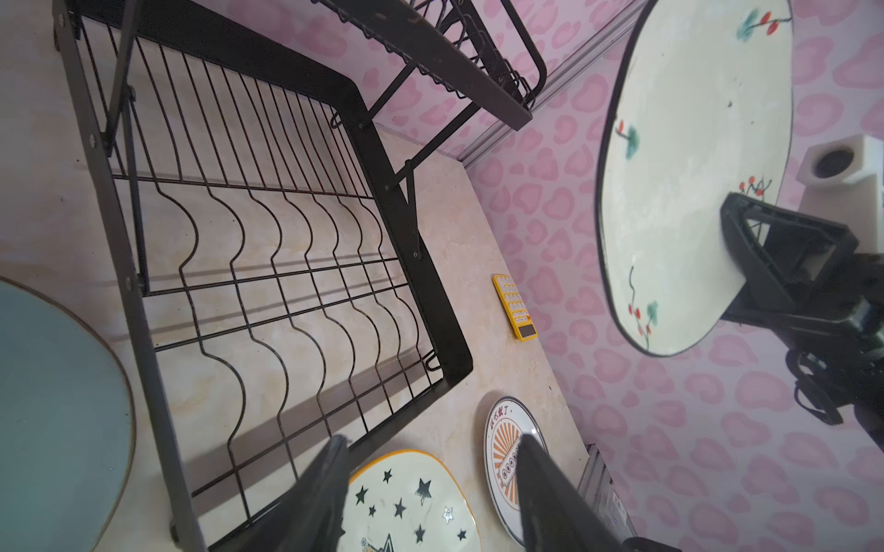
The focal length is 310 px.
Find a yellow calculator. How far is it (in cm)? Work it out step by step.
Location: (514, 306)
Edges: (501, 274), (528, 340)
Size in pixels = sqrt((528 - 501)^2 + (340 - 274)^2) = 71 px
Actual size: about 14.4 cm
Distance = focal length * actual size / size in pixels = 310 * 14.4 / 71 = 62.9 cm
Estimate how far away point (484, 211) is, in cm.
84.5
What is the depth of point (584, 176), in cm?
69.5
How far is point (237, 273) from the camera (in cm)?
27.9
